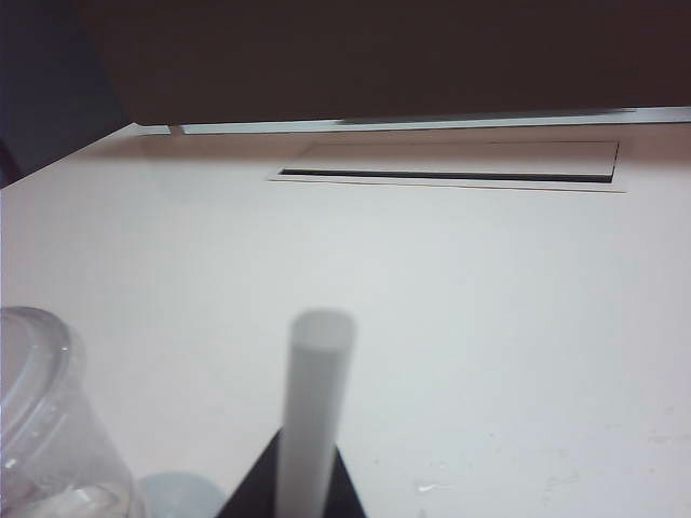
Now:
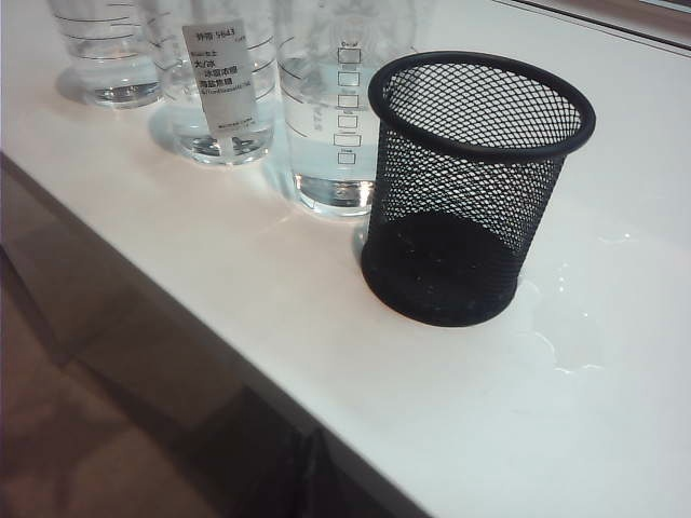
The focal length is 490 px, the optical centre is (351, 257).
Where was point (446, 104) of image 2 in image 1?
out of view
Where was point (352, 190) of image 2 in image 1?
out of view
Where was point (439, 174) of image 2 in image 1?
out of view
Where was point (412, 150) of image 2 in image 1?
out of view
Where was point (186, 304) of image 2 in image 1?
out of view
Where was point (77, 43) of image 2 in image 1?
out of view
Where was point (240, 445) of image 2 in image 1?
out of view
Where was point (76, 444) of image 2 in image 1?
out of view
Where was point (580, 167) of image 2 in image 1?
[458, 453]
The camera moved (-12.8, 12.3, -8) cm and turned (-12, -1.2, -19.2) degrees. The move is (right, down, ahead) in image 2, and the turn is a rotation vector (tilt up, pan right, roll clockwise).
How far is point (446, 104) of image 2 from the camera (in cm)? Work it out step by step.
Same point in image 1: out of view, so can't triangulate
Estimated depth ≈ 24.3 cm
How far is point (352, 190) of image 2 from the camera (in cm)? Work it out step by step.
Same point in image 1: out of view, so can't triangulate
Estimated depth ≈ 28.0 cm
